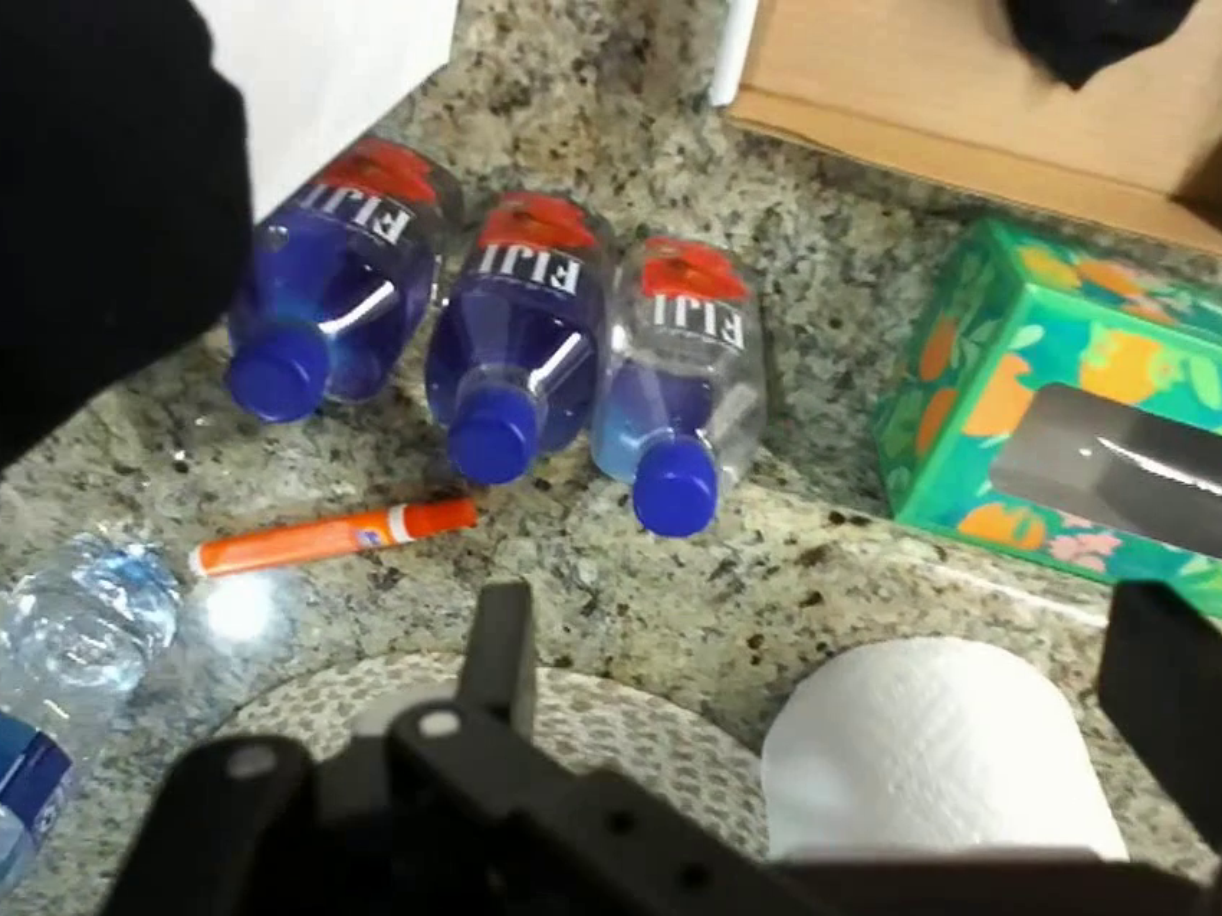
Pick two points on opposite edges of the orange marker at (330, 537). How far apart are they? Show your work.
Actual span: about 13.0 cm
Endpoints: (191, 564), (476, 509)
Span in pixels = sqrt((476 - 191)^2 + (564 - 509)^2) = 290 px
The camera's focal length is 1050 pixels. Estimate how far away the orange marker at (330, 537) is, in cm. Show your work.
Depth = focal length * actual span / span in pixels = 1050 * 13.0 / 290 = 47.1 cm
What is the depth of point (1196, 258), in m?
0.461
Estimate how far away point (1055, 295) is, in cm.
41.0
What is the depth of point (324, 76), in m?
0.321
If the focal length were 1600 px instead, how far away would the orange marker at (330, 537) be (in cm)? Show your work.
Depth = focal length * actual span / span in pixels = 1600 * 13.0 / 290 = 71.7 cm
